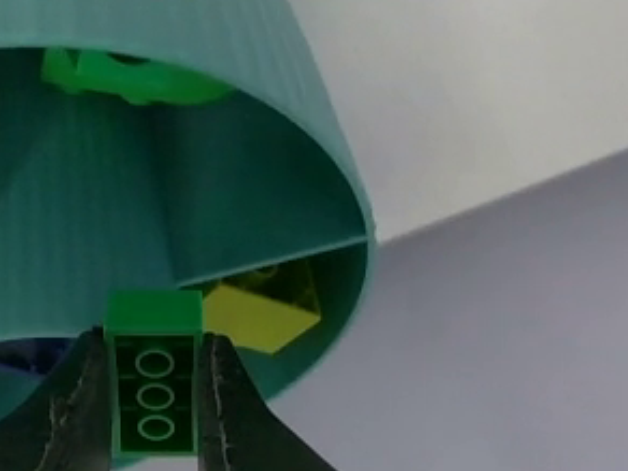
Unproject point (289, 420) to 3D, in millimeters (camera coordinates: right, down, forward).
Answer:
(-11, 78, 360)

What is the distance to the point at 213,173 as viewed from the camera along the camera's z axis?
19.2 cm

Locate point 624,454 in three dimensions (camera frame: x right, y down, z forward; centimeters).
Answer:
(10.7, 7.7, 31.3)

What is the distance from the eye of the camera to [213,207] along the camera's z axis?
18.7 cm

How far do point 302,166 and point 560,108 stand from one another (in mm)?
149

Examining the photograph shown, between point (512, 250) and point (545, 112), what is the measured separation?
76 millimetres

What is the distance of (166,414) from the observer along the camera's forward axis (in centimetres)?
13.8

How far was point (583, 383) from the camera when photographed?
12.99 inches

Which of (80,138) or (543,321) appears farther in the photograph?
(543,321)

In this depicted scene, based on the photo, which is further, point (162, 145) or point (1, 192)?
point (162, 145)

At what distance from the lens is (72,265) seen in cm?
15.3

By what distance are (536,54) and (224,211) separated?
14.4 cm

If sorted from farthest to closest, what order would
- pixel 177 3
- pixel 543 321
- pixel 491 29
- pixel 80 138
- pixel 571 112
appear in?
1. pixel 543 321
2. pixel 571 112
3. pixel 491 29
4. pixel 80 138
5. pixel 177 3

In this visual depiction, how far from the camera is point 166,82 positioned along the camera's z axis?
0.584ft

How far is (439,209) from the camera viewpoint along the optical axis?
0.337m

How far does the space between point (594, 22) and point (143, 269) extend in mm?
182

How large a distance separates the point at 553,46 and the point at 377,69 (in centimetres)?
5.7

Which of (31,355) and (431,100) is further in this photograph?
(431,100)

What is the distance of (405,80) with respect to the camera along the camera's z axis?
10.99 inches

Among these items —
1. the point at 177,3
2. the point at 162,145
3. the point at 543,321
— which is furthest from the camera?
the point at 543,321

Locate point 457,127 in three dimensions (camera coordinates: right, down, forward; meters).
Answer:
(0.048, -0.037, 0.303)

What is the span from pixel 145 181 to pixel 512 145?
0.569 feet

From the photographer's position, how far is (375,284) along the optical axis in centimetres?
38.0
